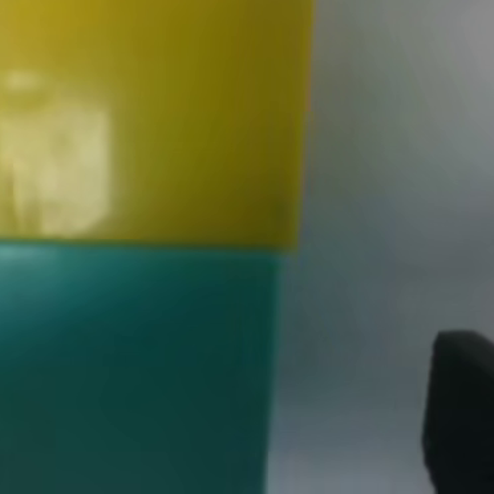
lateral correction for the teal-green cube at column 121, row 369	left 6 mm
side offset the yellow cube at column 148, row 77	left 2 mm
